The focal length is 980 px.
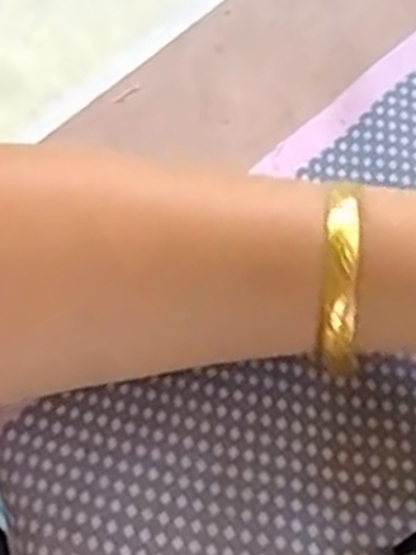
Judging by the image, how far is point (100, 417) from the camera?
11.85 inches

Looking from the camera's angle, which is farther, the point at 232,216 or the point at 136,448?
the point at 136,448

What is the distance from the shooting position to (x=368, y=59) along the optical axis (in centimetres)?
36.0

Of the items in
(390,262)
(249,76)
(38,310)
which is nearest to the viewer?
(390,262)

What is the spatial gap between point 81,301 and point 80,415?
1.71 inches

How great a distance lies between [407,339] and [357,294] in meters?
0.018

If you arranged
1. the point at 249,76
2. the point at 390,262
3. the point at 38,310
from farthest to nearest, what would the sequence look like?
1. the point at 249,76
2. the point at 38,310
3. the point at 390,262

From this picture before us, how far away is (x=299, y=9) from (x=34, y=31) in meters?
0.106

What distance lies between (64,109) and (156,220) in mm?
121

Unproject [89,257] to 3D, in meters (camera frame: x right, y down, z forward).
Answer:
(-0.032, -0.006, 0.269)

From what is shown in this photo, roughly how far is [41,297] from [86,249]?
21mm

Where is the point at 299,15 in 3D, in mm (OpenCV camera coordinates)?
(36, -101, 369)

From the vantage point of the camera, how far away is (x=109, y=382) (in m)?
0.295

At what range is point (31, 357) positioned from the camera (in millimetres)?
288

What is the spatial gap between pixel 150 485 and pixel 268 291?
0.069 meters

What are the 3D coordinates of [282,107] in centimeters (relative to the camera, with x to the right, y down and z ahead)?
(2.7, -6.2, 35.0)

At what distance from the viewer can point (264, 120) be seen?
0.349m

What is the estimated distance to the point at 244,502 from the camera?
11.20 inches

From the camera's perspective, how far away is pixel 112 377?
29.3 centimetres

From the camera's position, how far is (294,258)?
0.851 feet

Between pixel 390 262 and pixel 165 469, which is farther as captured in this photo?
pixel 165 469

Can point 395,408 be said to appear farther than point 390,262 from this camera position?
Yes

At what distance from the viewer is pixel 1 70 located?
37.6 cm
